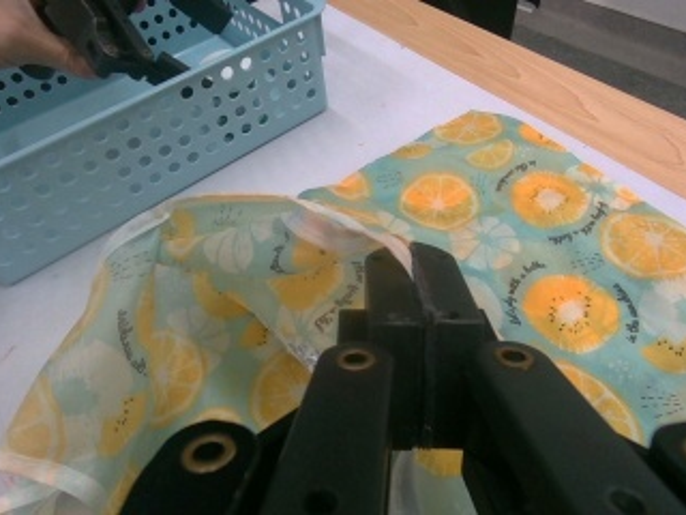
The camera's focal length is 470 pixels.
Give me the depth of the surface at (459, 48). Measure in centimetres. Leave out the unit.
45.5
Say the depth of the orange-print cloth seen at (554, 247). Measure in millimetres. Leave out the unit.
269
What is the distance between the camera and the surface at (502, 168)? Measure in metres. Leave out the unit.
0.310
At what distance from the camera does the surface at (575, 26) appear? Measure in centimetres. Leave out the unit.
157.9
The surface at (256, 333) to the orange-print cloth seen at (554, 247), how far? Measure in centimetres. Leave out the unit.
18.0
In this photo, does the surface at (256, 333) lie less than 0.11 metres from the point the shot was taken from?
nope
